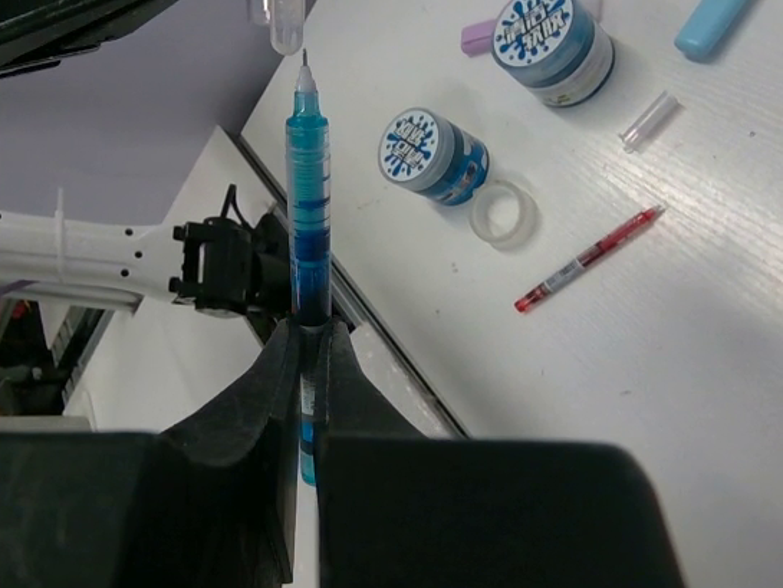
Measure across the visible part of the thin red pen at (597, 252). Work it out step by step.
Real size ≈ 12.0 cm
Edge pixels: (518, 310), (660, 206)
Apparent size = √((660 - 518)² + (310 - 206)²) = 176 px
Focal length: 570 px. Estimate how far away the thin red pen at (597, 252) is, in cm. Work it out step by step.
Depth = focal length · real size / apparent size = 570 · 12.0 / 176 = 38.9 cm
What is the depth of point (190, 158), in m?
0.80
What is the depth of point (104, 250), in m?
0.47
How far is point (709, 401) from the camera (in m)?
0.34
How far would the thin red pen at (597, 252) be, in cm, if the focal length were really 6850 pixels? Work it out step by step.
Depth = focal length · real size / apparent size = 6850 · 12.0 / 176 = 467.0 cm
